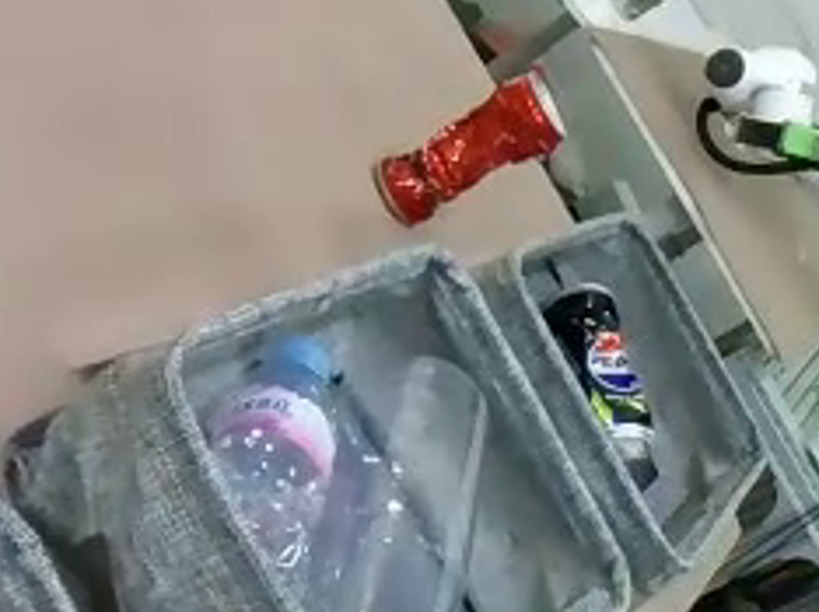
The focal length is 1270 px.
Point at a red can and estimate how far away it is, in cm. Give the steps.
Pixel: (463, 152)
Edges: (379, 195), (554, 105)
Size in pixels = √((554 - 379)² + (195 - 105)²) = 197 px
Physical size ≈ 13.0 cm
Depth = focal length · physical size / size in pixels = 1270 · 13.0 / 197 = 83.8 cm
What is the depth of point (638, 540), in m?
0.729
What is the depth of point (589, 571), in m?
0.695
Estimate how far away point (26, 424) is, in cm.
48.6
